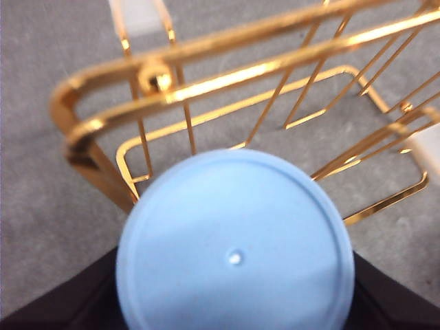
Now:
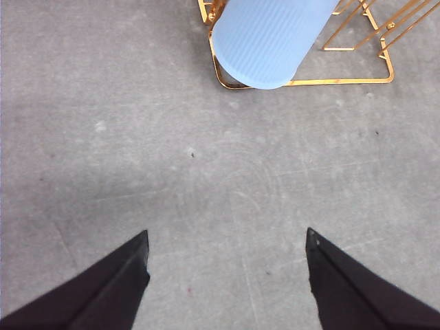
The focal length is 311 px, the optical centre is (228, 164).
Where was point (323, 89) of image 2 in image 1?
hidden
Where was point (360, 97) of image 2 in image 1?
[389, 231]
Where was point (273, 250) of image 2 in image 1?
out of view
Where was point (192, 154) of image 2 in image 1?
out of view
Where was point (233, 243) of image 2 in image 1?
out of view
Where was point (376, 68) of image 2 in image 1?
[400, 171]
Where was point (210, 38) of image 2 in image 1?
hidden
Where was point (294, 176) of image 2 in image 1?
out of view
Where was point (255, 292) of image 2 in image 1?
out of view
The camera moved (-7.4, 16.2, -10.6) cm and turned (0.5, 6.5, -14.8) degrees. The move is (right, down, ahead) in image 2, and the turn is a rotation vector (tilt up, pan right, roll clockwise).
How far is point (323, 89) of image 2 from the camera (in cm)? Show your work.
Match in image 1: hidden, so can't triangulate
Depth ≈ 35.6 cm
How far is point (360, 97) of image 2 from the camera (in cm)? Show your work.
Match in image 1: (389, 231)
Lens distortion: small
Without the rotation = (389, 231) rotated by (-0.5, -6.5, 14.8) degrees = (326, 263)
Shift in y = 263 − 97 = 166 px
Pixels from centre = 263 − 164 = 99 px
Depth = (focal length × move down − pixels from centre × move ahead) / shift = (311 × 16.2 − 99 × (-10.6)) / 166 = (5038.2 − (-1049.4)) / 166 = 6087.6 / 166 = 36.7 cm
